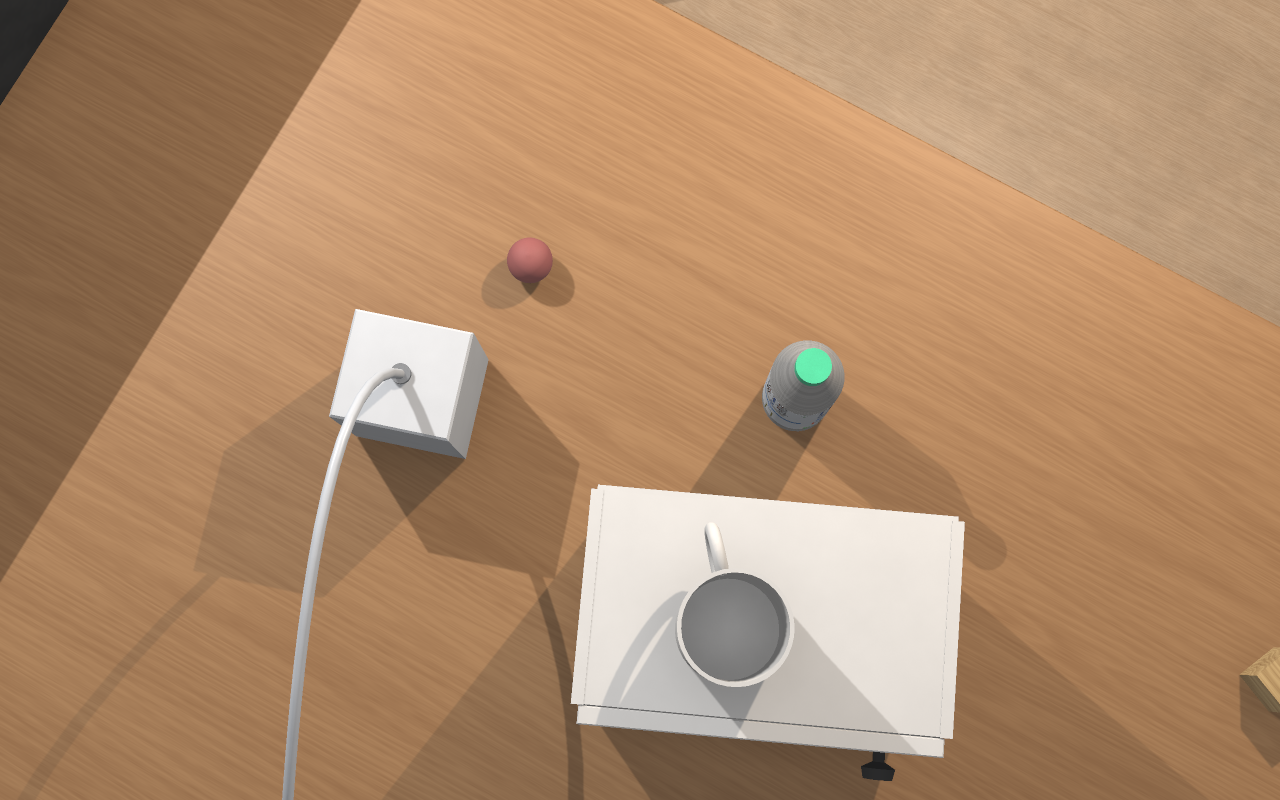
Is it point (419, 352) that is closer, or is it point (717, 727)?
point (717, 727)

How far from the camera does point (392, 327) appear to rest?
4.281ft

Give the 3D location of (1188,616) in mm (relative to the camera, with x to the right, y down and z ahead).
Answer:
(500, 197, 1382)

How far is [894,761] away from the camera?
136.3 centimetres

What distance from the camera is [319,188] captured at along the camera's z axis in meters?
1.455

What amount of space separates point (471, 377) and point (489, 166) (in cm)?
23.4

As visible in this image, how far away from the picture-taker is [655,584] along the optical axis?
114.2 centimetres

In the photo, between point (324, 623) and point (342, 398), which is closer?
point (342, 398)

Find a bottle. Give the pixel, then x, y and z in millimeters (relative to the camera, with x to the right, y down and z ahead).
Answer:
[802, 385], at (137, -12, 1276)

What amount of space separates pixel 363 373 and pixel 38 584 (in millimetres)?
383

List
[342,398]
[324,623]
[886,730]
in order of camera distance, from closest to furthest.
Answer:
[886,730] → [342,398] → [324,623]

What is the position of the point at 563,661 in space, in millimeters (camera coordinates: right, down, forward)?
(-70, 238, 1380)

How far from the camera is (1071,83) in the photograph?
216.9 centimetres

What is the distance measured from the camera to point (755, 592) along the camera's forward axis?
113.6 centimetres

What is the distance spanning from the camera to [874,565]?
1.143 metres

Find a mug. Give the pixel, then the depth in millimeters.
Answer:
(733, 622), 1133 millimeters

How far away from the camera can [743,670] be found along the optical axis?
1127mm

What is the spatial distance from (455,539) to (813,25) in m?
1.116

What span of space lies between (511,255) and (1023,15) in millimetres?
1113
